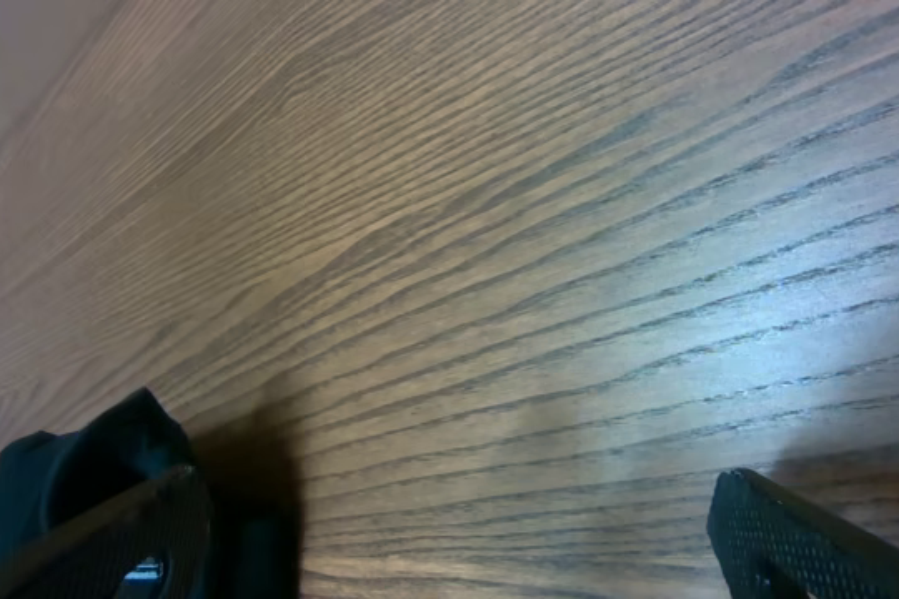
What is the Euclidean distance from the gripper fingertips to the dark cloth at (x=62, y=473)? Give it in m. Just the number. 0.167
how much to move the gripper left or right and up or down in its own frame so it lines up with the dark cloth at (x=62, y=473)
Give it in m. left: 0.138, down: 0.062
